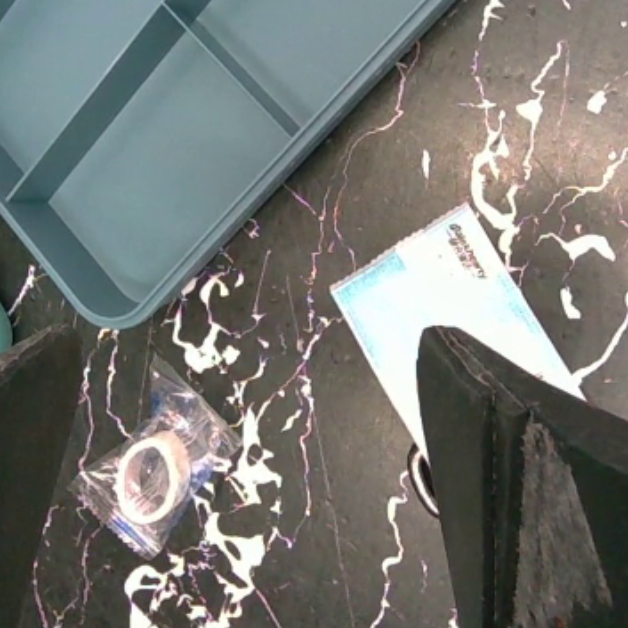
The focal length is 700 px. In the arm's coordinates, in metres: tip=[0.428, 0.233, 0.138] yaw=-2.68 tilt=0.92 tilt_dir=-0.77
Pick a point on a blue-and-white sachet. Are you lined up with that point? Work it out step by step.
Blue-and-white sachet: pixel (445, 292)
Spot straight below the gripper: (376, 297)
Offset right in the picture ≈ 0.025 m
Offset up in the picture ≈ 0.002 m
Picture right, in the arm's axes = (cos(yaw), sin(yaw)) = (cos(-2.68), sin(-2.68)) = (-0.895, -0.445)
Picture up, in the arm's axes = (-sin(yaw), cos(yaw)) = (0.445, -0.895)
Move = offset right * picture right + offset up * picture up = 0.025 * (-0.895, -0.445) + 0.002 * (0.445, -0.895) = (-0.021, -0.013) m
New position = tip + move = (0.428, 0.233) + (-0.021, -0.013) = (0.407, 0.220) m
Distance to move = sqrt((-0.021)^2 + (-0.013)^2) = 0.025 m
Lined up (within 0.02 m)? 0.025 >= 0.02, so no
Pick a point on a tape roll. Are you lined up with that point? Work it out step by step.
Tape roll: pixel (148, 477)
Spot straight below the gripper: (376, 297)
Offset right in the picture ≈ -0.092 m
Offset up in the picture ≈ -0.077 m
Picture right, in the arm's axes = (cos(yaw), sin(yaw)) = (cos(-2.68), sin(-2.68)) = (-0.895, -0.445)
Picture up, in the arm's axes = (-sin(yaw), cos(yaw)) = (0.445, -0.895)
Move = offset right * picture right + offset up * picture up = -0.092 * (-0.895, -0.445) + (-0.077) * (0.445, -0.895) = (0.048, 0.110) m
New position = tip + move = (0.428, 0.233) + (0.048, 0.110) = (0.476, 0.343) m
Distance to move = sqrt(0.048^2 + 0.110^2) = 0.120 m
Lined up (within 0.02 m)? 0.120 >= 0.02, so no
